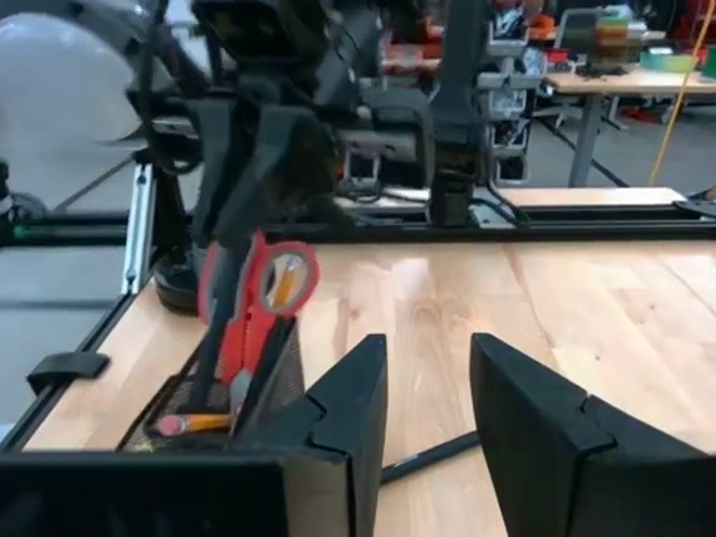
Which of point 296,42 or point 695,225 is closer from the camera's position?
point 296,42

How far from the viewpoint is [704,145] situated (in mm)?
3355

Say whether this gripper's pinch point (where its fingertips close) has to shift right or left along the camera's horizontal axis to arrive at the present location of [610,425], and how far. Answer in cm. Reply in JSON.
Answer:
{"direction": "right", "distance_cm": 1.8}

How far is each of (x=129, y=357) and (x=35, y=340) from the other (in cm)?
164.4

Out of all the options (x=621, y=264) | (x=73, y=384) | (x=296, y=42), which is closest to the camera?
(x=296, y=42)

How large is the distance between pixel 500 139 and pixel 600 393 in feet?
6.07

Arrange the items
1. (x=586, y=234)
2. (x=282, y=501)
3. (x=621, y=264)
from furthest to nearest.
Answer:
(x=586, y=234)
(x=621, y=264)
(x=282, y=501)

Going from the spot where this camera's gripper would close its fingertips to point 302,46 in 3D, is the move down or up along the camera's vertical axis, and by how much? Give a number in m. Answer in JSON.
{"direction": "up", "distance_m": 0.134}

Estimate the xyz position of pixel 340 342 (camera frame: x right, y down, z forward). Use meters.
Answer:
(-0.015, 0.069, 0.450)

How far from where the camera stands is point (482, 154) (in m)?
0.56

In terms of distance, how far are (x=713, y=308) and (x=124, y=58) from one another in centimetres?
56.8

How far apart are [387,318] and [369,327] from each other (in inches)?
0.88

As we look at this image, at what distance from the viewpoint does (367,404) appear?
0.07 metres

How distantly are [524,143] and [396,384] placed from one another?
191.4cm

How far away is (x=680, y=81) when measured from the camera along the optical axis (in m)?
1.99

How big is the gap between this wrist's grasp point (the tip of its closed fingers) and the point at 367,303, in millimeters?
395

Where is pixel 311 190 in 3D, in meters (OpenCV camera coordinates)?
(-0.026, -0.044, 0.271)

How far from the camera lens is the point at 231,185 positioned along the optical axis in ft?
0.83

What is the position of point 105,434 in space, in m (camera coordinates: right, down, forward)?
(-0.189, 0.124, 0.365)

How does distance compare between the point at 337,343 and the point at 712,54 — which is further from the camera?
the point at 712,54

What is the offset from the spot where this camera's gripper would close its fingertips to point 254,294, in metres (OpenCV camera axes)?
(-0.079, -0.003, 0.191)

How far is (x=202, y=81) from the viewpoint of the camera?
0.28 m

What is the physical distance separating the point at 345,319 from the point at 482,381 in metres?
0.39

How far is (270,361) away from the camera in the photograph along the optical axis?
27.9 centimetres

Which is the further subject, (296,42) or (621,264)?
(621,264)

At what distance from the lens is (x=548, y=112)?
353.7 centimetres

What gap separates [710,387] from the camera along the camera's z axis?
38.1cm
